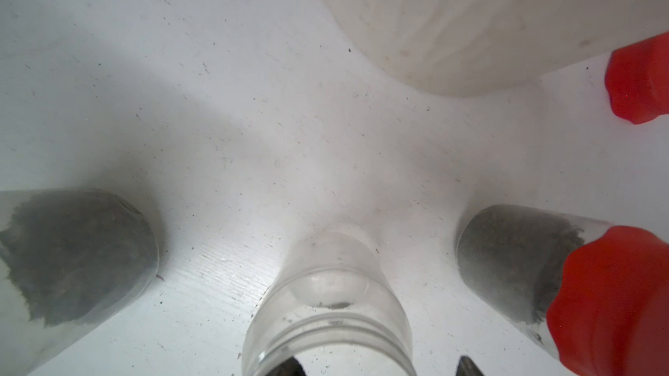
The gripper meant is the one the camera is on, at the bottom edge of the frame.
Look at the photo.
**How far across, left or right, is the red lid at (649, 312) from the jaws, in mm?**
right: 96 millimetres

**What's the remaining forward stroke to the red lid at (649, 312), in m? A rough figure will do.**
~0.01 metres

